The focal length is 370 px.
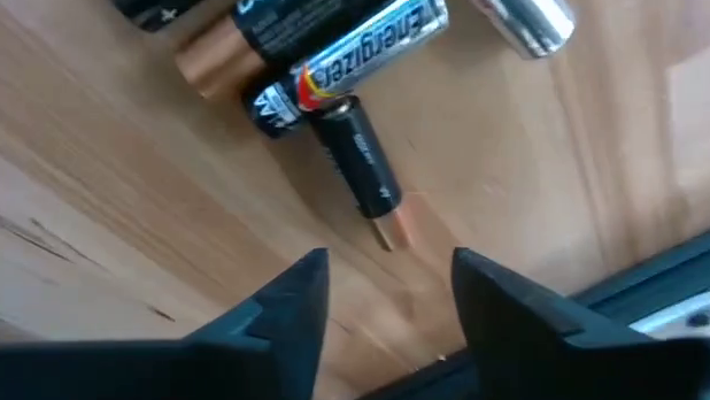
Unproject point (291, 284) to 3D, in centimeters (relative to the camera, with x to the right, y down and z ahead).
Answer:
(-1.4, 1.8, 7.9)

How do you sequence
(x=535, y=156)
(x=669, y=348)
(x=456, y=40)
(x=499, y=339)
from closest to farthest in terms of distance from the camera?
(x=669, y=348)
(x=499, y=339)
(x=456, y=40)
(x=535, y=156)

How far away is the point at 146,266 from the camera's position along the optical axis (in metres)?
0.127

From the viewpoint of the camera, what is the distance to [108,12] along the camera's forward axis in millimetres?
85

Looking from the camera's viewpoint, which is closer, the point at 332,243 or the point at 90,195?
the point at 90,195

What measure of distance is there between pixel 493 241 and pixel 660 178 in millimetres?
68

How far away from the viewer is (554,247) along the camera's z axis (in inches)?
6.06

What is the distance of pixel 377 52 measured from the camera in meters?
0.088

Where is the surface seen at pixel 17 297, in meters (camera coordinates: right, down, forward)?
(-0.113, 0.033, 0.126)

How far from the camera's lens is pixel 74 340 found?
14.1 cm

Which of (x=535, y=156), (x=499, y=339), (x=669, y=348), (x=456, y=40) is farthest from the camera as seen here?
(x=535, y=156)

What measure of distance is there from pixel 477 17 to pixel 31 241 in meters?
0.147

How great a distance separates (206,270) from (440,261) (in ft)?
0.289

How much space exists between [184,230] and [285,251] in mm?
34

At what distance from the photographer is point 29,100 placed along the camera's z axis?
9.3 cm

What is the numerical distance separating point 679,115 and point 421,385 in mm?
157

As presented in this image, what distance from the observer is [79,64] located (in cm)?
9.0

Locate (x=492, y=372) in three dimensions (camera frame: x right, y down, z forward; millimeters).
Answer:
(30, 38, 81)

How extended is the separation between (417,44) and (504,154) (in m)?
0.053

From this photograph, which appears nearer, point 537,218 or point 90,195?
point 90,195

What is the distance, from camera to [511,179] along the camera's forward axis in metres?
0.131

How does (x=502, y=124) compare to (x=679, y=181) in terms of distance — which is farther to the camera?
(x=679, y=181)

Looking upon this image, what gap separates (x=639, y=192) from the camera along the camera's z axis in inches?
5.66
